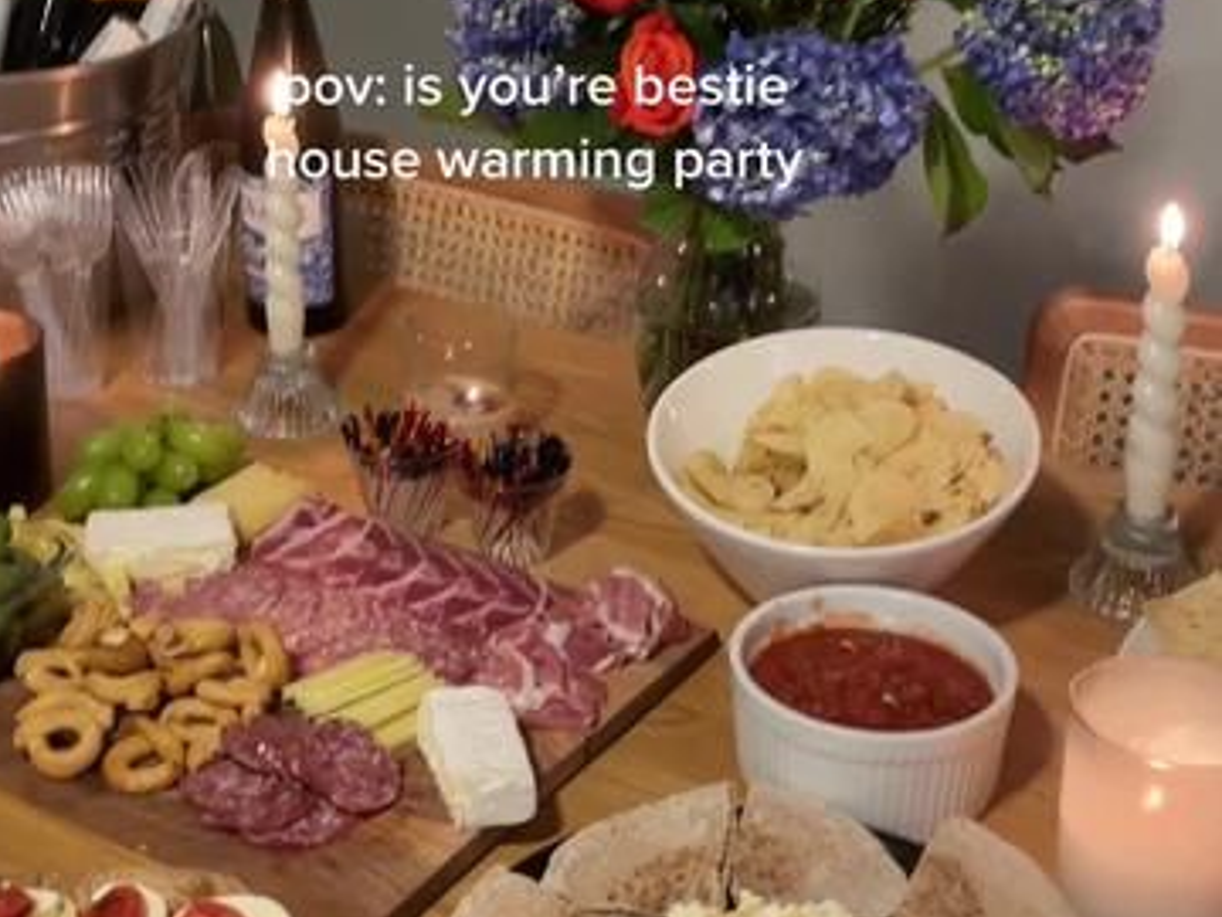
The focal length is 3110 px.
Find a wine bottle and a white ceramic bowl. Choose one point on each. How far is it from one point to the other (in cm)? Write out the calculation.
Wine bottle: at (310, 117), depth ≈ 207.5 cm
White ceramic bowl: at (867, 354), depth ≈ 174.5 cm
Gap across the image ≈ 36.7 cm
Depth gap = 207.5 - 174.5 = 33.0 cm
Total distance = sqrt(gap across the image^2 + depth gap^2) = sqrt(36.7^2 + 33.0^2) = 49.4 cm
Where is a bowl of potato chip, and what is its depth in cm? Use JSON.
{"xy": [843, 456], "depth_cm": 164.2}
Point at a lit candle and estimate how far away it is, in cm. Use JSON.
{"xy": [1159, 378], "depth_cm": 162.0}
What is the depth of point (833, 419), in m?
1.656
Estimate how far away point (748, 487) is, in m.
1.651
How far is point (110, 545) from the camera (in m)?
1.686
